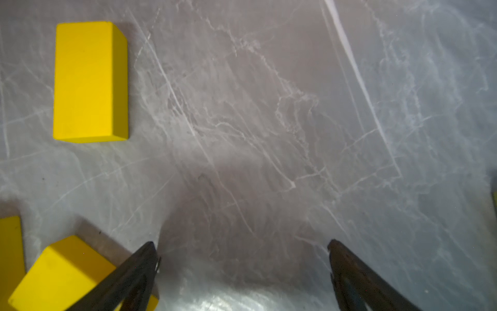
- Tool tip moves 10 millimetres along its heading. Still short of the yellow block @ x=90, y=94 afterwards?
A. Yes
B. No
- A.
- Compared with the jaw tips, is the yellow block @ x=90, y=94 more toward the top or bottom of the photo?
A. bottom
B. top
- B.
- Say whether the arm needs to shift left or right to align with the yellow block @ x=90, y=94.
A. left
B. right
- A.
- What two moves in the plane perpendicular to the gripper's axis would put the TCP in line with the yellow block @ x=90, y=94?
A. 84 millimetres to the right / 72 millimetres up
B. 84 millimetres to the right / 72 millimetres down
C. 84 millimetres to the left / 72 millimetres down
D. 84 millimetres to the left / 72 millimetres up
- D.
